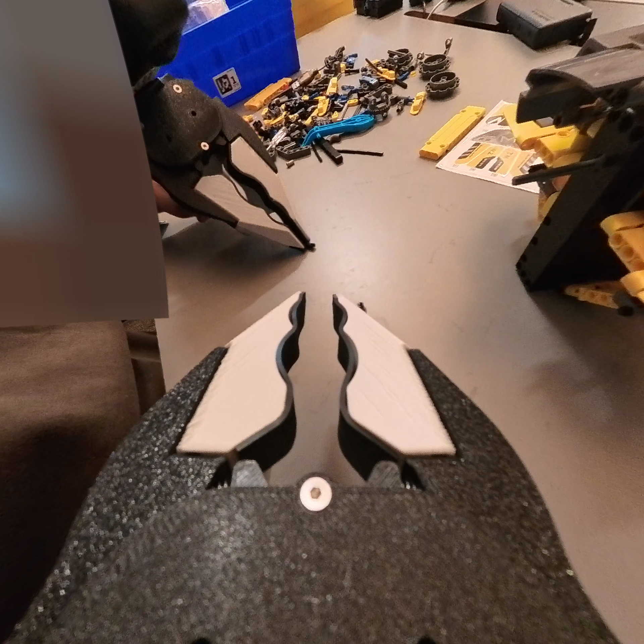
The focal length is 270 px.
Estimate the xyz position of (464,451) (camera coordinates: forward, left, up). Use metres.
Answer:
(0.063, -0.033, -0.030)

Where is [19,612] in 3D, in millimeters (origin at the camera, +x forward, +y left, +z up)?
(115, 129, -124)

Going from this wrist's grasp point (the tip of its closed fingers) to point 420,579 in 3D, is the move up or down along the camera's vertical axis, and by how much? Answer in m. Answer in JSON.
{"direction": "down", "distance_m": 0.054}

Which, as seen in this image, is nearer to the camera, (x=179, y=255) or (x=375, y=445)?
(x=375, y=445)

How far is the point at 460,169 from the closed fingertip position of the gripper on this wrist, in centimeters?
22.8

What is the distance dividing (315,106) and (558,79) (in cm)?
37.5

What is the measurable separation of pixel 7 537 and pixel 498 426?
0.249m

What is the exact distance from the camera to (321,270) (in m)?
0.248

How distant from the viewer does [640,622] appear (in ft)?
0.365

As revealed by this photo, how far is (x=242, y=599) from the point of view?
4.0 centimetres

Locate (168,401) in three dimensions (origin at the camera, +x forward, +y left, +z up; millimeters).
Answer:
(75, 43, -22)

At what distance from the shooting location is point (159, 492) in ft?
0.182

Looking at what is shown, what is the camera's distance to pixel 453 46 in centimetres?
40.2

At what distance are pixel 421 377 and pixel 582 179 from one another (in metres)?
0.142

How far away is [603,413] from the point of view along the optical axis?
0.485 ft

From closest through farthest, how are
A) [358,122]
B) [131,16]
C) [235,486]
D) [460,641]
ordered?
[460,641], [235,486], [131,16], [358,122]

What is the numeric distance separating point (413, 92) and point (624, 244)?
0.371 metres

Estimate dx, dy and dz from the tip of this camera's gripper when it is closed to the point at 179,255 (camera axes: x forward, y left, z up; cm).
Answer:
(15.5, 16.2, 6.1)

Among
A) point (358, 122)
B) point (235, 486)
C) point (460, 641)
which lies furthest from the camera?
point (358, 122)

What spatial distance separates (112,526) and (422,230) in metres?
0.261

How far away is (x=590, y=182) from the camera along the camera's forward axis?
0.428ft

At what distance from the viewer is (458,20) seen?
0.450 metres

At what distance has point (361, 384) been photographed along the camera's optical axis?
8.1cm

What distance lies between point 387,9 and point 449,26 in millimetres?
177

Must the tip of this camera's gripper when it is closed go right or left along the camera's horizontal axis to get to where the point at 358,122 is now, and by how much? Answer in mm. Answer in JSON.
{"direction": "right", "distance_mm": 46}

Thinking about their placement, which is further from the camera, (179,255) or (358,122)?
(358,122)
